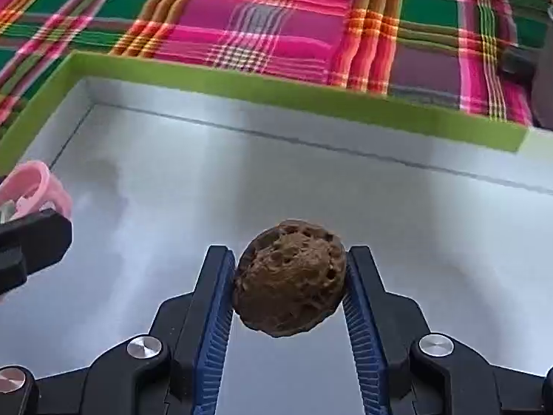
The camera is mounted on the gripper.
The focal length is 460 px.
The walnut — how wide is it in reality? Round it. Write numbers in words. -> Three centimetres.
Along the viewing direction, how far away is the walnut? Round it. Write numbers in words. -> Ten centimetres.
